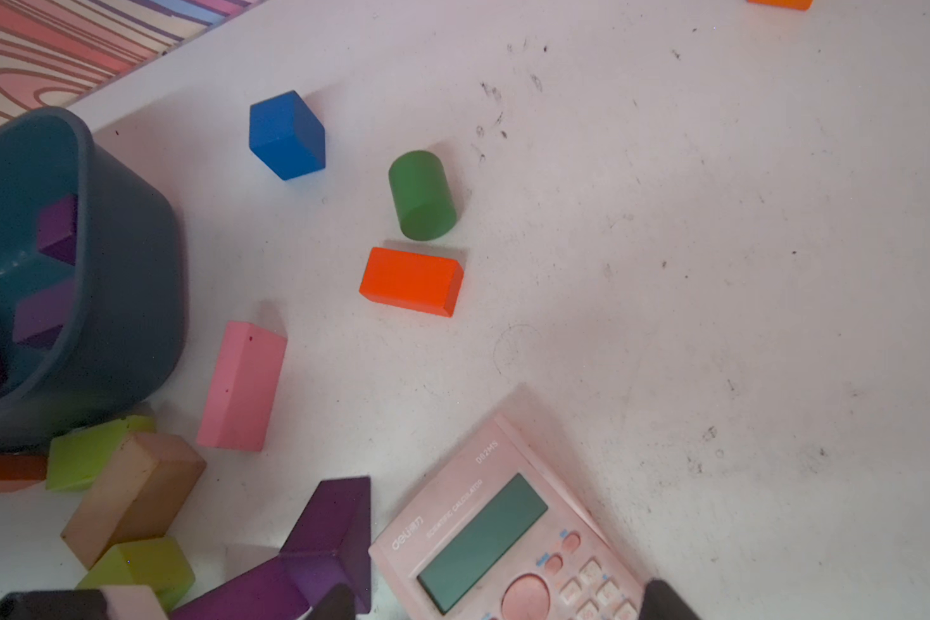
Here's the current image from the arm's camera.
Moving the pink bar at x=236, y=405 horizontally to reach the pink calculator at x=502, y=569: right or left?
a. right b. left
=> a
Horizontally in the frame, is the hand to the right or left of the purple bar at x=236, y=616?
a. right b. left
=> a
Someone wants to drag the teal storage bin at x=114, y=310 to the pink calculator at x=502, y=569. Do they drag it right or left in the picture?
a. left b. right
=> b
